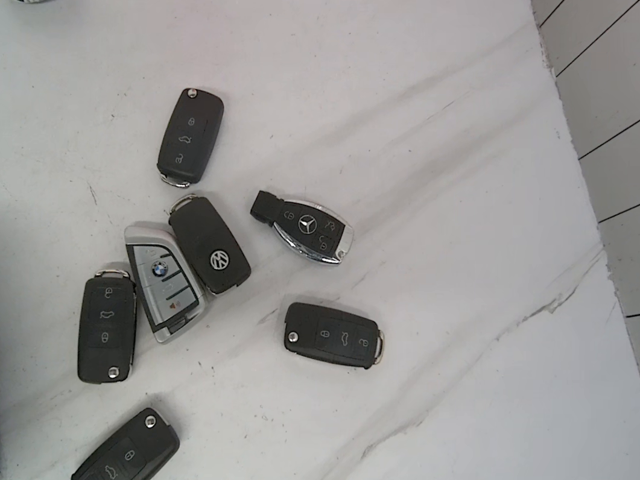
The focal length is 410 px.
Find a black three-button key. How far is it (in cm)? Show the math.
Pixel: (107, 331)
Edges: (102, 382), (113, 270)
Apparent size = sqrt((113 - 102)^2 + (382 - 270)^2) = 113 px
True size ≈ 6.7 cm
Distance from the camera = focal length * true size / apparent size = 410 * 6.7 / 113 = 24.3 cm
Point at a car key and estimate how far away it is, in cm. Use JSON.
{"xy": [135, 452], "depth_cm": 24.2}
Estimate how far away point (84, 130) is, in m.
0.297
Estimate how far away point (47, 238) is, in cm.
27.9
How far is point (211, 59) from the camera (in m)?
0.319
